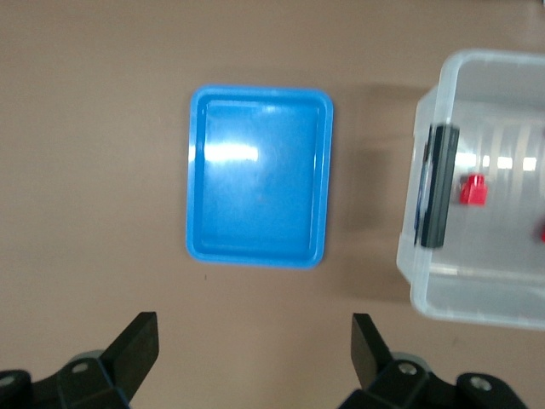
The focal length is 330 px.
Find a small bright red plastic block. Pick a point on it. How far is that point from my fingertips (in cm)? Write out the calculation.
Where the fingertips would meet: at (254, 333), depth ≈ 16.4 cm
Small bright red plastic block: at (473, 192), depth ≈ 60.5 cm
Forward = object depth - fingertip depth = 60.5 - 16.4 = 44.1 cm
Right of the fingertips ≈ 37.7 cm
Down from the fingertips ≈ -9.2 cm
Straight-line distance = sqrt(forward^2 + right^2 + down^2) = sqrt(44.1^2 + 37.7^2 + (-9.2)^2) = 58.7 cm
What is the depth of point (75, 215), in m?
0.672
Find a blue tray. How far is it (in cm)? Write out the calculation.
Pixel: (260, 141)
Edge pixels: (253, 264), (262, 88)
Apparent size = sqrt((262 - 253)^2 + (264 - 88)^2) = 176 px
Actual size ≈ 33.2 cm
Depth = focal length * actual size / apparent size = 330 * 33.2 / 176 = 62.3 cm
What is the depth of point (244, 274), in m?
0.671
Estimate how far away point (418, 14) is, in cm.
61.0
